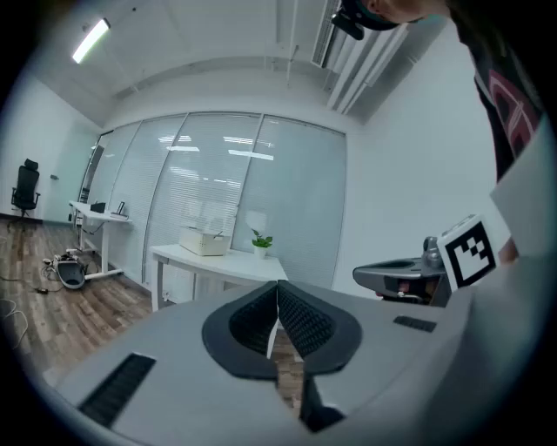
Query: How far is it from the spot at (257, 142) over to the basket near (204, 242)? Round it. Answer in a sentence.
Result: As the crow flies, the spot at (257, 142) to the basket near (204, 242) is 1.2 m.
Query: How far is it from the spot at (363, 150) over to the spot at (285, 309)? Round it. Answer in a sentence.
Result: As the crow flies, the spot at (363, 150) to the spot at (285, 309) is 2.0 m.
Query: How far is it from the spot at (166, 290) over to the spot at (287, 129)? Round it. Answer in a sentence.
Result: As the crow flies, the spot at (166, 290) to the spot at (287, 129) is 2.4 m.
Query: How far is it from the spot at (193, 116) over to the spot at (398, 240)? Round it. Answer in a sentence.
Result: As the crow flies, the spot at (193, 116) to the spot at (398, 240) is 2.7 m.
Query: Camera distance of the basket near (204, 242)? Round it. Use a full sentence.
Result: The distance from the camera to the basket near (204, 242) comes out to 0.7 m.
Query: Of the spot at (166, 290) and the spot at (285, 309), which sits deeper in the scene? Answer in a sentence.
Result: Looking at the spot at (166, 290) and the spot at (285, 309), the one further back is the spot at (166, 290).
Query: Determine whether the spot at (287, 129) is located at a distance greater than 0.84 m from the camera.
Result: Yep.
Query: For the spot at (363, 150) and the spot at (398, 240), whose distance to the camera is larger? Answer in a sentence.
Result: For the spot at (363, 150) versus the spot at (398, 240), the deeper object is the spot at (363, 150).
